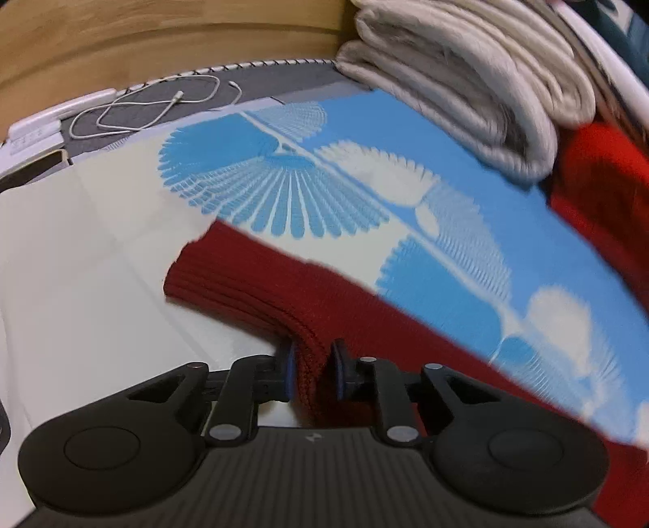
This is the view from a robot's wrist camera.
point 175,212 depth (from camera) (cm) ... 23.7
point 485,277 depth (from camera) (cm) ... 28.2
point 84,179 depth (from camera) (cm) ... 23.2
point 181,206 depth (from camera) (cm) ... 24.3
